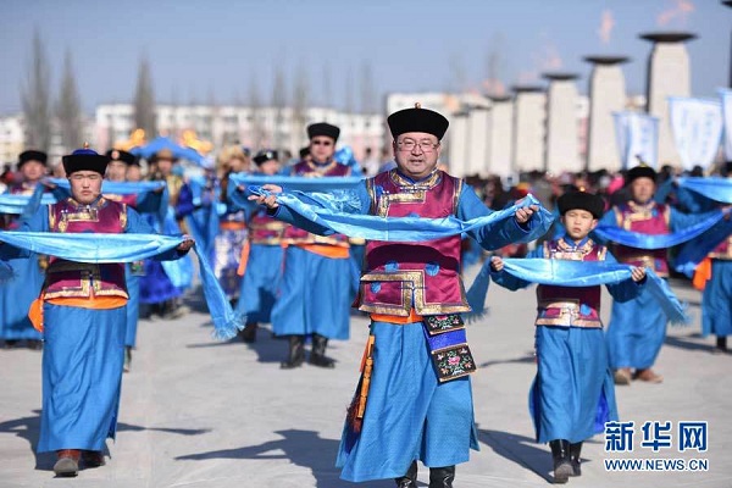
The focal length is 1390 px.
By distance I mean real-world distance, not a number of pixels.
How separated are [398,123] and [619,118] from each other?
47.4ft

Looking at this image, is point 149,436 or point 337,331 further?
point 337,331

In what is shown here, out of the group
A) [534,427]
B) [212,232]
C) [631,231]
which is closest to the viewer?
[534,427]

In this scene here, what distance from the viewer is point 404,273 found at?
22.4 ft

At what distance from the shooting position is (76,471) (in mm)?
7656

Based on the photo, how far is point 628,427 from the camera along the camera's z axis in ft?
28.1

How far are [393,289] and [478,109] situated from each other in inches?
2010

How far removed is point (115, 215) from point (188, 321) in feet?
24.1

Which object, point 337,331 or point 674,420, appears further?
point 337,331

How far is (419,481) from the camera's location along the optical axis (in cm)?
761

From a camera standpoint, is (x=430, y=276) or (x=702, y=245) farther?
(x=702, y=245)

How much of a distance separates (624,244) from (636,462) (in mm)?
3152

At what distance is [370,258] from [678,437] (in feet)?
9.62

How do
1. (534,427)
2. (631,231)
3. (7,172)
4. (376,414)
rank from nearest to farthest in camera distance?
(376,414) → (534,427) → (631,231) → (7,172)

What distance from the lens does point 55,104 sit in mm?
64125

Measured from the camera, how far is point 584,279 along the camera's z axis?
8.05m

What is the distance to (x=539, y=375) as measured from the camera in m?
8.02

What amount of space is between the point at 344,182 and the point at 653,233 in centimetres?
252

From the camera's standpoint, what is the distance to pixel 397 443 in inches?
263

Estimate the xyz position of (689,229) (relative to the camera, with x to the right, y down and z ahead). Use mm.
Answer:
(2571, -111, 11047)

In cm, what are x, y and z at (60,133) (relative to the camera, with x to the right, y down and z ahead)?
(-1462, -528, 6656)

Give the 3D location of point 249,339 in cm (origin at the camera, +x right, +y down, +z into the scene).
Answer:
(-113, 93, 1351)

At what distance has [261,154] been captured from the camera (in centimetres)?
1352
